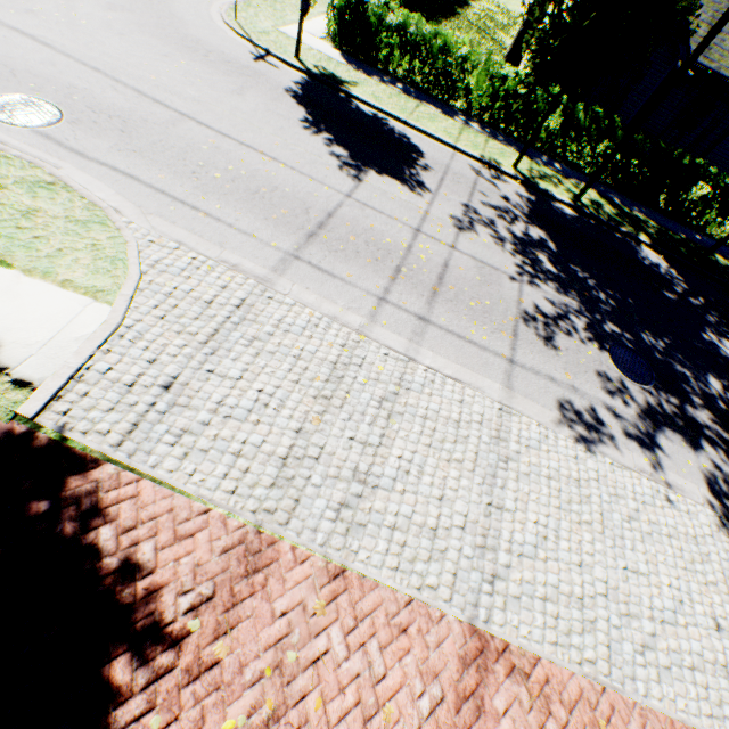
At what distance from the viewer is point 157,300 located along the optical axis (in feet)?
17.5

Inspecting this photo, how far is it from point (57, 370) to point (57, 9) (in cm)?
1115

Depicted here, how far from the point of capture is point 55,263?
5117mm

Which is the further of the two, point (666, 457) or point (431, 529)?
point (666, 457)

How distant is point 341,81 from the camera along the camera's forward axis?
11.9 meters

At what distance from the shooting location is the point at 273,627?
11.7ft

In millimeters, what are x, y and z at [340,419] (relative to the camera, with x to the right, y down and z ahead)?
(-343, 773, 5102)

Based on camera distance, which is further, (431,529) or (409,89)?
(409,89)

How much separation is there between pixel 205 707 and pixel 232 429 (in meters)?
2.60

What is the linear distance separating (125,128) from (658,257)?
49.7ft

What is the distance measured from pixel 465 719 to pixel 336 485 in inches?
102

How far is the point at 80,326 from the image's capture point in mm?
4719

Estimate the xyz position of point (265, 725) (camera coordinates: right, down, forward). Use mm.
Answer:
(-841, 3077, 3111)

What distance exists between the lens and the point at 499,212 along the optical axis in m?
10.3

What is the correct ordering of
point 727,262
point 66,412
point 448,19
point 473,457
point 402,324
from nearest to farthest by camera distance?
point 66,412, point 473,457, point 402,324, point 727,262, point 448,19

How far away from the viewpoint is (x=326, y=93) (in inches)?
446

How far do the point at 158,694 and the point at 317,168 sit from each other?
937 centimetres

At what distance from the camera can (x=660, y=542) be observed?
554 cm

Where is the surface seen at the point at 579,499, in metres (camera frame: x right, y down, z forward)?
(3.26, 2.05, 5.54)

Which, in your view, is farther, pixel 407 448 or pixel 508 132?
pixel 508 132

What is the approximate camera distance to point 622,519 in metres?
5.57

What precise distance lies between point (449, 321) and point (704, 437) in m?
5.69

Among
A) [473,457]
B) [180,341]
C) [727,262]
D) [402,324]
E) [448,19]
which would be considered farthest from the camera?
[448,19]
